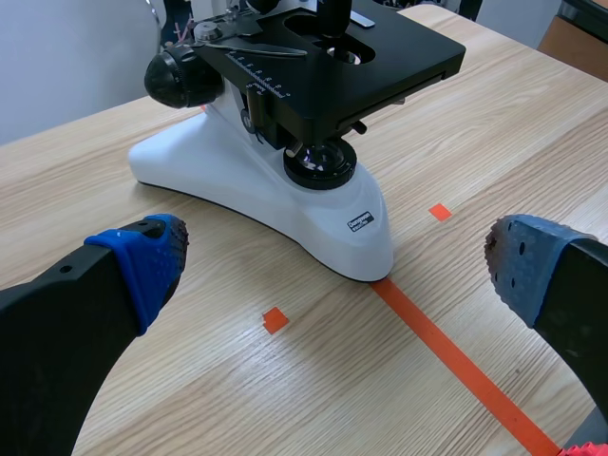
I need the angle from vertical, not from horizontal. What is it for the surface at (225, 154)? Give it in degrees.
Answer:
62°
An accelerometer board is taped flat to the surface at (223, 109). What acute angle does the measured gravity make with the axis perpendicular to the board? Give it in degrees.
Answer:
90°
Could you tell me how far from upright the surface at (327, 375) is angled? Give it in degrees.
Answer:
90°
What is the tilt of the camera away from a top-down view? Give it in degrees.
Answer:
39°
